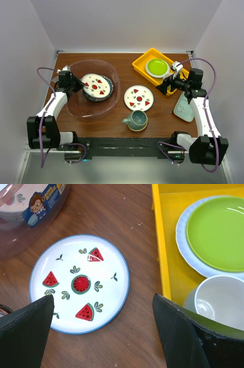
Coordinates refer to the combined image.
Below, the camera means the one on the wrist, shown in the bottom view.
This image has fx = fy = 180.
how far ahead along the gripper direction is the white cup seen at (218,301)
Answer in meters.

Approx. 0.078 meters.

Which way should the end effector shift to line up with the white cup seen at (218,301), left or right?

Easy: right.

